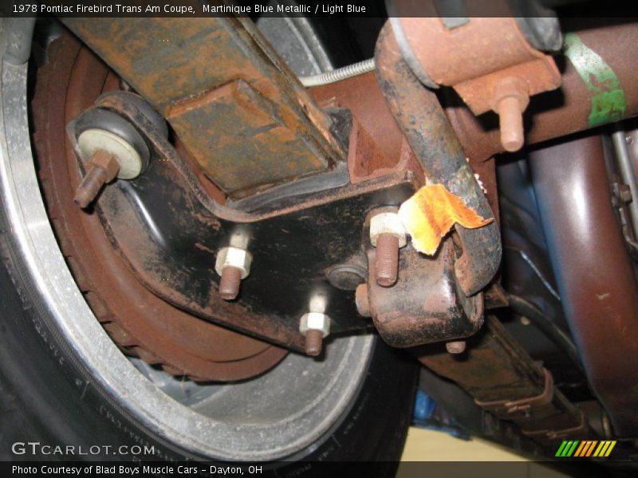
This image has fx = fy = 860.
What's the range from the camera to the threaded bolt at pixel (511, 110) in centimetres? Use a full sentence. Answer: In camera coordinates, the threaded bolt at pixel (511, 110) has a depth of 45.7 centimetres.
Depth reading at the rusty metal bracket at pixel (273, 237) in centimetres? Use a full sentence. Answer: The camera is separated from the rusty metal bracket at pixel (273, 237) by 61.8 centimetres.
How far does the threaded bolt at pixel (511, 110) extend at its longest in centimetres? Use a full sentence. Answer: Taking its longest dimension, the threaded bolt at pixel (511, 110) measures about 4.0 centimetres.
